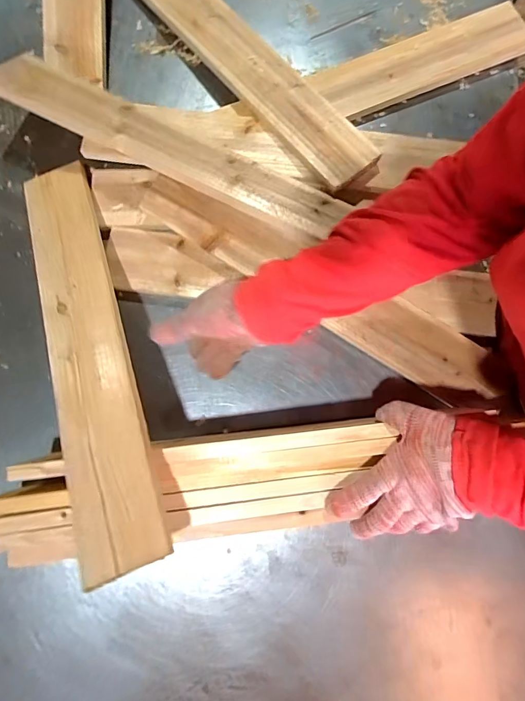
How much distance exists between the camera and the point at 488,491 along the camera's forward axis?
0.335m

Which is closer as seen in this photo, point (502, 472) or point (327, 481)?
point (502, 472)

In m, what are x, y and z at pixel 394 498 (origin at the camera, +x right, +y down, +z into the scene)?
(0.122, 0.136, 0.375)

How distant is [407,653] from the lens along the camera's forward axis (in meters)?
0.462

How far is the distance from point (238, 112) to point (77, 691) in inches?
27.46

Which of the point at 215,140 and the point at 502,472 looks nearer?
the point at 502,472

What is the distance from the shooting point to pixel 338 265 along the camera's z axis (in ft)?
1.120

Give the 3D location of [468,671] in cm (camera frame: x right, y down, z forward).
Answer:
(23.0, 35.5, 46.3)

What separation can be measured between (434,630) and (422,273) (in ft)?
1.324

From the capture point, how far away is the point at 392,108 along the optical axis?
532 mm

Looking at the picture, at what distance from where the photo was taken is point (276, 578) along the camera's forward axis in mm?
466

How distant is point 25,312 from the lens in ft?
1.645

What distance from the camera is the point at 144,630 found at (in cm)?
45.8

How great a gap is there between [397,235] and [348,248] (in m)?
0.042

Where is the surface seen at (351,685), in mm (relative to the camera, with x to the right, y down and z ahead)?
(97, 364, 458)

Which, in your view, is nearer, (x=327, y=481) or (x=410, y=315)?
(x=327, y=481)

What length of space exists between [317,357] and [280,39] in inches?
18.53

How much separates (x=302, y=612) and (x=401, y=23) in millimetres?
794

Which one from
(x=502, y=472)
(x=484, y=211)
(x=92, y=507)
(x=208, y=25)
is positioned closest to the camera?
(x=484, y=211)

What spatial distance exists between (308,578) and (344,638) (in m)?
0.074

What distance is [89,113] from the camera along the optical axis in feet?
1.533

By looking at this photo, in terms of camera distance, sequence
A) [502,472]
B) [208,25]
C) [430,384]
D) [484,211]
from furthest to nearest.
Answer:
[208,25] → [430,384] → [502,472] → [484,211]

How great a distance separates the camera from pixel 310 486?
1.319 feet
